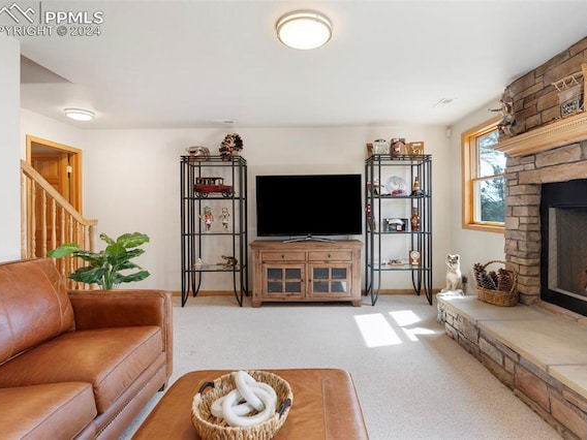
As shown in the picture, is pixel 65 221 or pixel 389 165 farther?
pixel 389 165

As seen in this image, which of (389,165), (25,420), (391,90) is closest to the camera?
(25,420)

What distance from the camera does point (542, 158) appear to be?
92.2 inches

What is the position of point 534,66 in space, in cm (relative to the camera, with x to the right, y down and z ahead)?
(196, -125, 239)

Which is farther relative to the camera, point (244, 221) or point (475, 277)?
point (244, 221)

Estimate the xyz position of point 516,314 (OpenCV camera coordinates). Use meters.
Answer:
(1.74, 0.74, 2.30)

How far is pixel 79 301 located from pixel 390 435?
1951 mm

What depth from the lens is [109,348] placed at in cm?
154

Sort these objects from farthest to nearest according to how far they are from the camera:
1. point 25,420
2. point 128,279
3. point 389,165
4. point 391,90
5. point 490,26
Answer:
point 389,165, point 391,90, point 128,279, point 490,26, point 25,420

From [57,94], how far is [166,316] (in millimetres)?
2595

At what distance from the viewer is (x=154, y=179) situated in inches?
167

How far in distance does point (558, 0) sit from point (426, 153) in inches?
97.9

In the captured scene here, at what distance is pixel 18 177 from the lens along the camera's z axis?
2.09 meters

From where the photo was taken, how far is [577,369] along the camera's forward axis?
1.51 metres

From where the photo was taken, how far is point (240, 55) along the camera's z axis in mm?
2261

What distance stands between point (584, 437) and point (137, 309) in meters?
2.43

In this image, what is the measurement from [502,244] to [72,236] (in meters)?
4.34

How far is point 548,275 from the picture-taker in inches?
94.6

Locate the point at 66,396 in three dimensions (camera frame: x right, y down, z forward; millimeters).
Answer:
(-864, 673, 1193)

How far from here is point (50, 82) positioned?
276 centimetres

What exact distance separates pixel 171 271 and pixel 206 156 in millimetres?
1672

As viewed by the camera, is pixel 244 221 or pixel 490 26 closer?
pixel 490 26

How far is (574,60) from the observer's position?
2.08 meters
